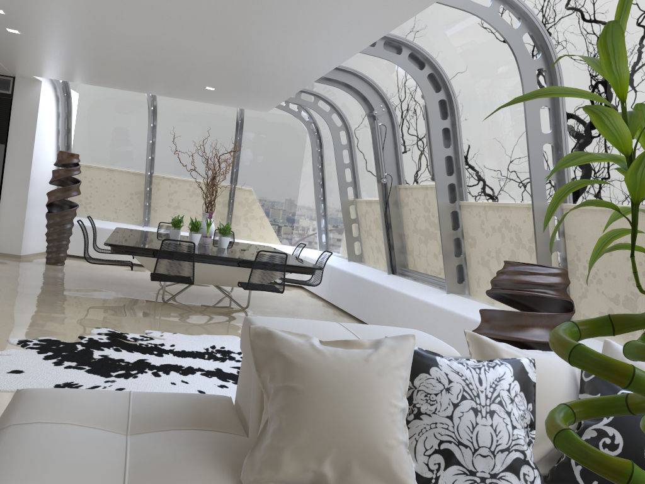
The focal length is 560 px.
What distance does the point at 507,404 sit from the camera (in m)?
1.94

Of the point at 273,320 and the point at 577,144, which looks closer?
the point at 273,320

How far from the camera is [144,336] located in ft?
17.2

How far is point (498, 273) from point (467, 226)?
2.18 m

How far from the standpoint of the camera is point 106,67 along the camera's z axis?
730 centimetres

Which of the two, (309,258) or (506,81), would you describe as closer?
(506,81)

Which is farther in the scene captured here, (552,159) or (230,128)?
(230,128)

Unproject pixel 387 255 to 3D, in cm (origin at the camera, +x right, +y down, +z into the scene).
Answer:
(87, 18, 753)

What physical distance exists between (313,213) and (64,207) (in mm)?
4371

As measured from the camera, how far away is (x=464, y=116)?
5.77m

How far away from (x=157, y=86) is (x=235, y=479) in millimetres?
7334

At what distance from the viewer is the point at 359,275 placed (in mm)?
7839

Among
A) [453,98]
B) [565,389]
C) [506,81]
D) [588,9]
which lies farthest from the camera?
[453,98]

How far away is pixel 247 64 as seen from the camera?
615 cm

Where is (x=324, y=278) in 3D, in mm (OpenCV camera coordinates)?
(36, 608, 9222)

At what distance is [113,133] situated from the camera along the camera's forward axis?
10165mm

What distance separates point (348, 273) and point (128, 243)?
10.8 feet

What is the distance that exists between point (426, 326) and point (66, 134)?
25.0ft

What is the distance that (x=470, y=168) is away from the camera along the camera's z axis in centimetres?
582

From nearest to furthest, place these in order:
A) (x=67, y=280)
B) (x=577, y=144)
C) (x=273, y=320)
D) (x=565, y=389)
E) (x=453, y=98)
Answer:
(x=565, y=389) < (x=273, y=320) < (x=577, y=144) < (x=453, y=98) < (x=67, y=280)

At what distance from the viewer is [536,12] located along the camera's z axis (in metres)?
4.25

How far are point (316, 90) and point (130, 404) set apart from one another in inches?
270

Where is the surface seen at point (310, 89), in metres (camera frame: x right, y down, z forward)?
(-0.18, -2.30, 8.45)
